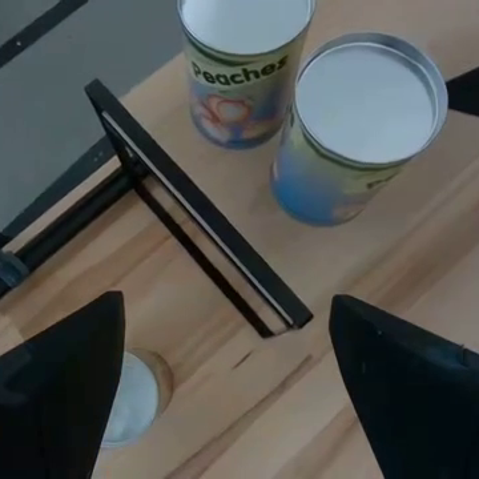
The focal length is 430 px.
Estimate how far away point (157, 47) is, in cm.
145.9
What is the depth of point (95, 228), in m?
0.441
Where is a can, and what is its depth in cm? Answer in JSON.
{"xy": [367, 115], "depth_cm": 19.3}
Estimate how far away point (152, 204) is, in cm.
44.2
